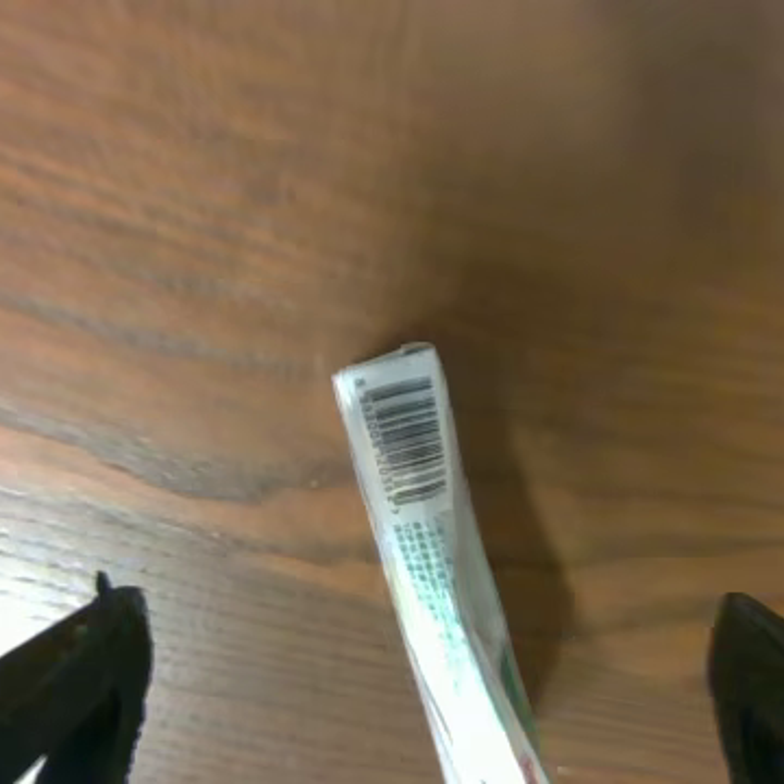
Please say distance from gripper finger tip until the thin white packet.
Approx. 6.9 centimeters
